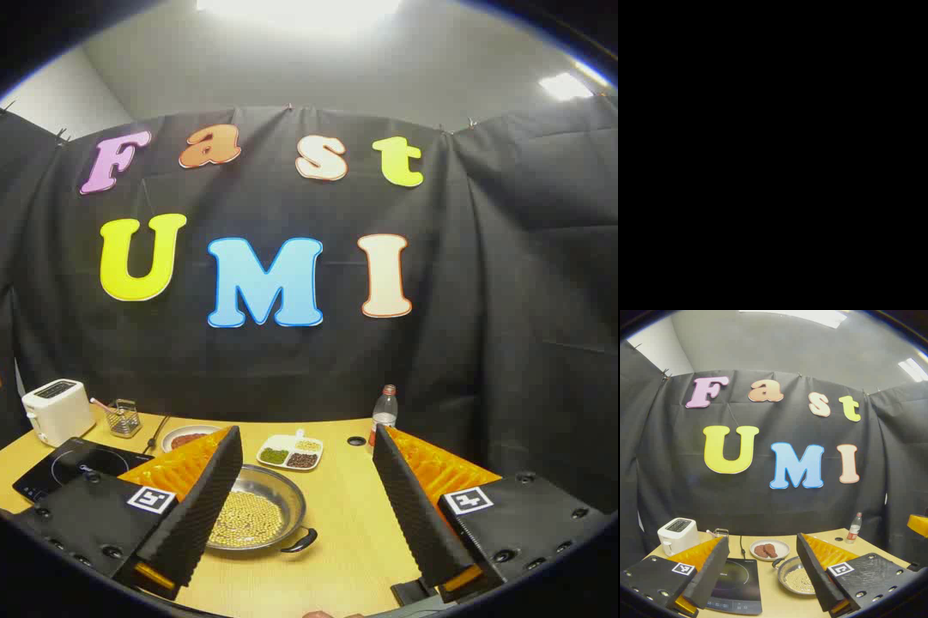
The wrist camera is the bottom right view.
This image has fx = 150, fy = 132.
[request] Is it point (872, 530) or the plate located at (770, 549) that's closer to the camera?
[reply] plate located at (770, 549)
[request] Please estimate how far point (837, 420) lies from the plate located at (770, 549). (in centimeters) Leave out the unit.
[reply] 110.4
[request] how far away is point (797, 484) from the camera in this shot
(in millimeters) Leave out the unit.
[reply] 914
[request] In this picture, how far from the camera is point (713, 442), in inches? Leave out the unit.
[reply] 32.4
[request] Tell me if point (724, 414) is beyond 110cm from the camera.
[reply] No.
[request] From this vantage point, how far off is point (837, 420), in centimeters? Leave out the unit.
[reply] 100.6
